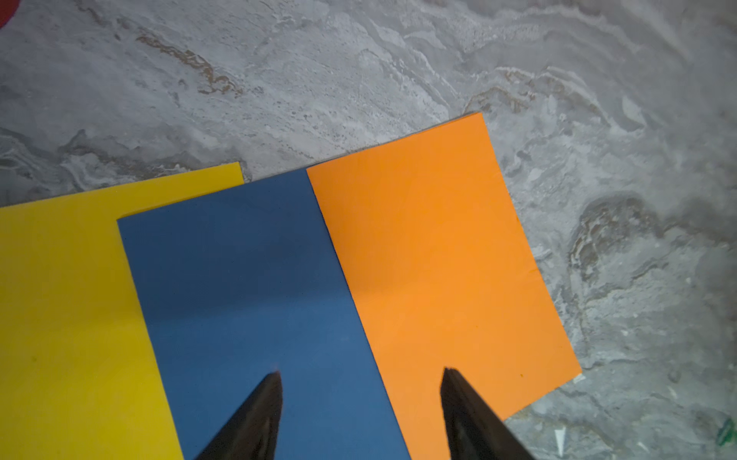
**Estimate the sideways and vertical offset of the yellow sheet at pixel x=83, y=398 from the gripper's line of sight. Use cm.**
15 to the left, 5 down

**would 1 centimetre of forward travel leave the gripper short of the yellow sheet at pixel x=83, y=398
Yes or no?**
yes

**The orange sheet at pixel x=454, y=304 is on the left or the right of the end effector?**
right

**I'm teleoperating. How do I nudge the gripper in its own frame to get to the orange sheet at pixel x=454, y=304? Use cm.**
7 to the right, 4 down, 9 forward

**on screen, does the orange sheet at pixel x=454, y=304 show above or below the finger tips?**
above

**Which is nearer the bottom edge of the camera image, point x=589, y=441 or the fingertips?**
point x=589, y=441

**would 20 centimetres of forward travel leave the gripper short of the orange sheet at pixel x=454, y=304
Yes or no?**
no

